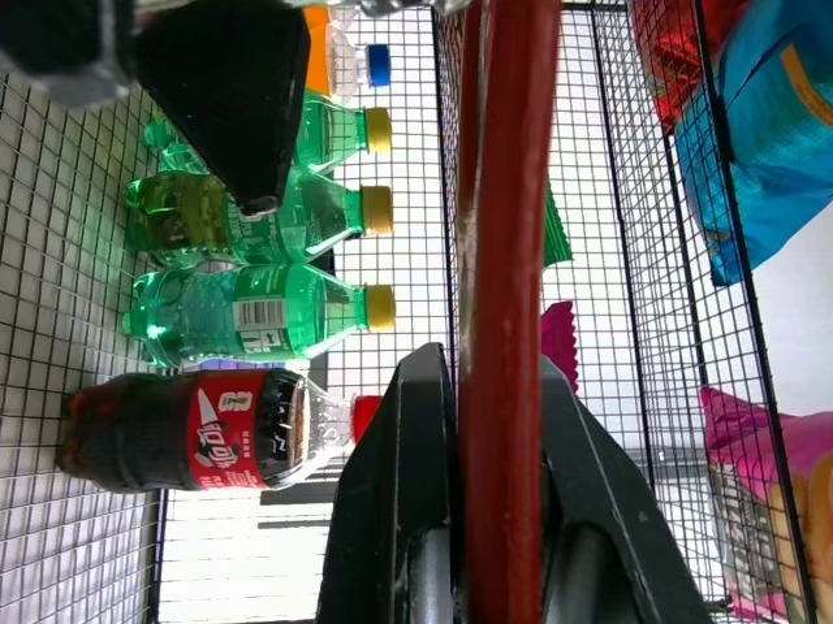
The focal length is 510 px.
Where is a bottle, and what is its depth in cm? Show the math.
Position in the image: (270, 312)
Edges: (122, 320), (393, 308)
Size in the image = √((393 − 122)² + (320 − 308)²) = 271 px
Physical size ≈ 15.7 cm
Distance = focal length × physical size / size in the image = 510 × 15.7 / 271 = 29.5 cm
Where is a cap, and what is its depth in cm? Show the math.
Position in the image: (378, 204)
Edges: (376, 186), (376, 234)
Size in the image = 234 − 186 = 48 px
Physical size ≈ 3.0 cm
Distance = focal length × physical size / size in the image = 510 × 3.0 / 48 = 31.9 cm
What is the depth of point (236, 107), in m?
0.106
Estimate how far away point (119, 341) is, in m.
0.289
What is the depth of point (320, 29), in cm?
36.6
